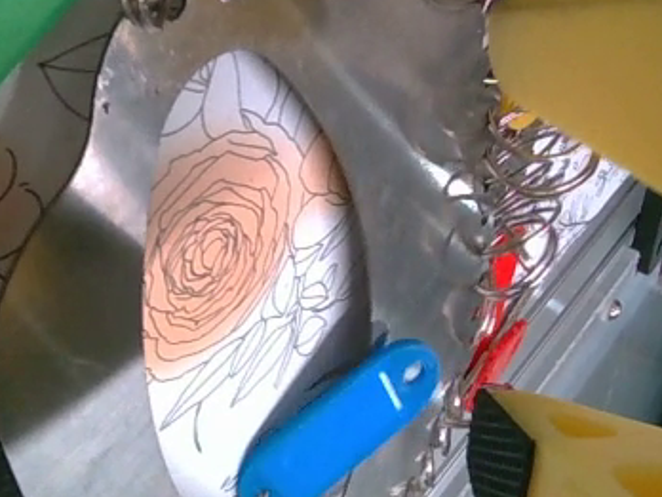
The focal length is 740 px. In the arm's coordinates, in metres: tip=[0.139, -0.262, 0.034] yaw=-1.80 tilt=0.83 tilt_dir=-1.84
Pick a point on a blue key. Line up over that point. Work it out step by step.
Blue key: pixel (341, 429)
Where the gripper would land: (155, 354)
Gap right in the image: about 0.041 m
Gap up in the image: about -0.045 m
Image right, in the arm's axes = (cos(yaw), sin(yaw)) = (cos(-1.80), sin(-1.80)) = (-0.227, -0.974)
Image up, in the arm's axes = (-sin(yaw), cos(yaw)) = (0.974, -0.227)
Move = gap right * image right + gap up * image up = 0.041 * (-0.227, -0.974) + (-0.045) * (0.974, -0.227) = (-0.053, -0.030) m
Target = tip + move = (0.139, -0.262) + (-0.053, -0.030) = (0.086, -0.292) m
Length of the move = sqrt((-0.053)^2 + (-0.030)^2) = 0.061 m
Lined up before moving (within 0.02 m)? 0.061 >= 0.02, so no
